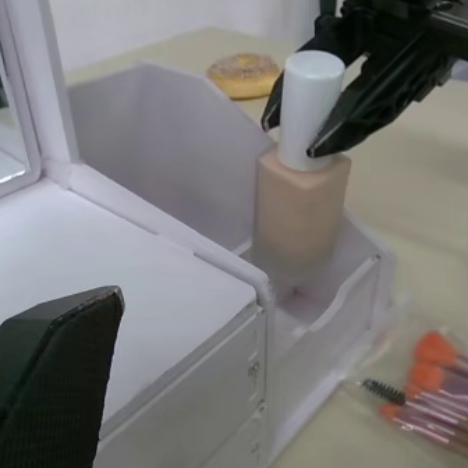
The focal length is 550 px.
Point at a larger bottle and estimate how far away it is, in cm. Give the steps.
Location: (301, 190)
Endpoints: (258, 163), (347, 178)
Apparent size = sqrt((347 - 258)^2 + (178 - 163)^2) = 90 px
Real size: about 4.3 cm
Depth = focal length * real size / apparent size = 550 * 4.3 / 90 = 26.3 cm
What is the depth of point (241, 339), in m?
0.19
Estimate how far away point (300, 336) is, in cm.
25.3
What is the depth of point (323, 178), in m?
0.25
